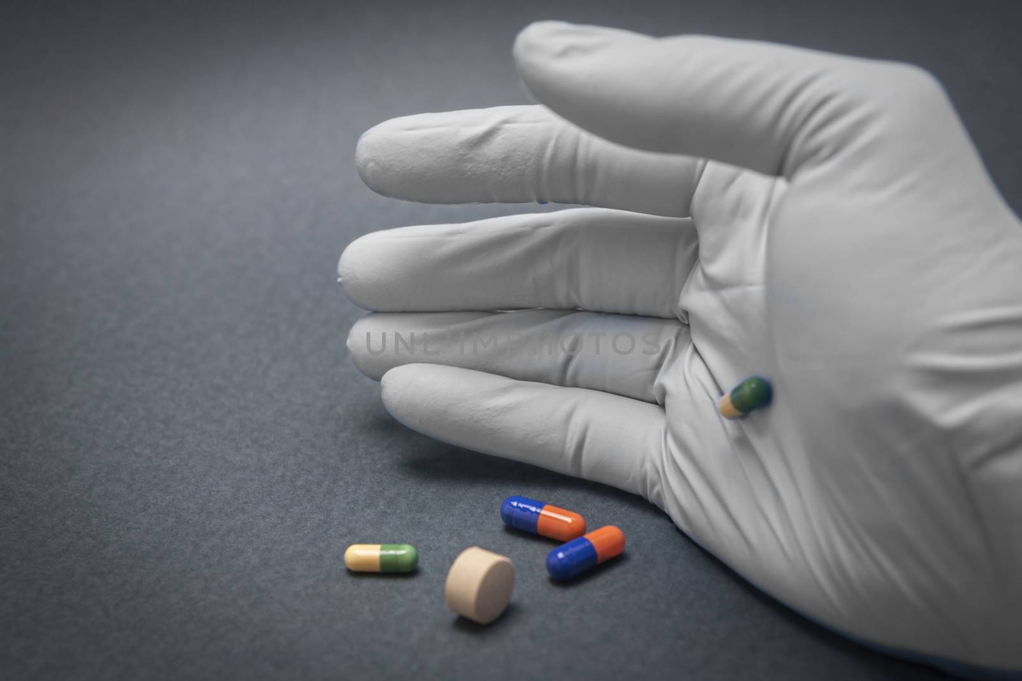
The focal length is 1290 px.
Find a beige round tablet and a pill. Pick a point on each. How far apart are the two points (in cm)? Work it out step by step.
Beige round tablet: pixel (480, 584), depth ≈ 23.1 cm
Pill: pixel (541, 519), depth ≈ 25.7 cm
Gap across the image ≈ 1.4 cm
Depth gap = 25.7 - 23.1 = 2.6 cm
Distance = √(gap across the image² + depth gap²) = √(1.4² + 2.6²) = 3.0 cm
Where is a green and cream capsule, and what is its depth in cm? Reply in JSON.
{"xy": [381, 558], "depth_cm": 24.9}
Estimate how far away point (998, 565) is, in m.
0.213
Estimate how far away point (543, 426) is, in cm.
27.3
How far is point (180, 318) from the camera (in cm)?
35.9
